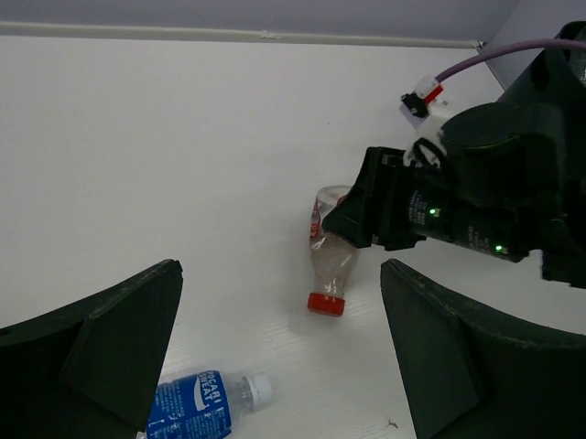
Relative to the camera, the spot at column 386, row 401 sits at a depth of 409 mm.
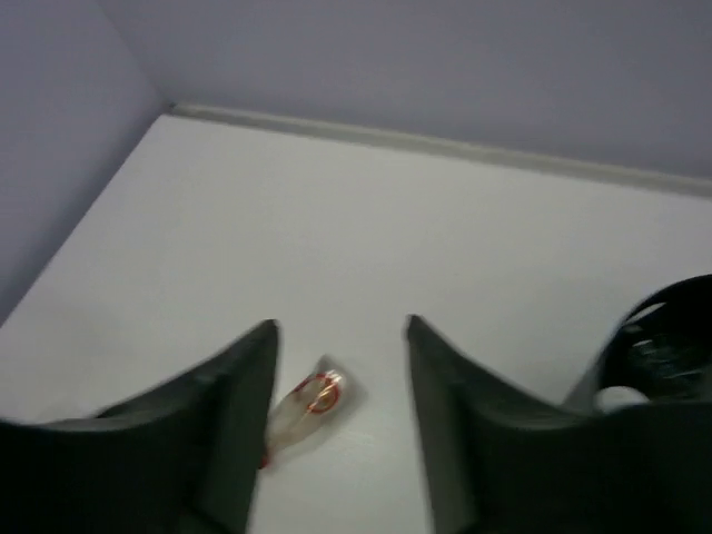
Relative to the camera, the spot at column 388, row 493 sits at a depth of 460 mm.
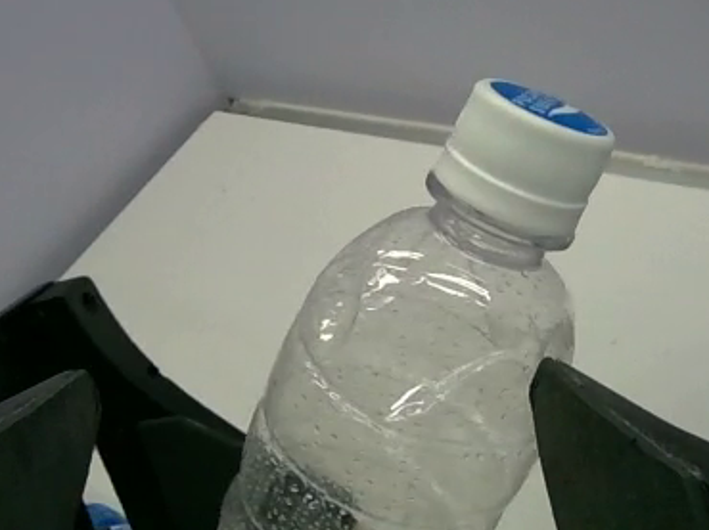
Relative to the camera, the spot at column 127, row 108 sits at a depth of 977 mm.
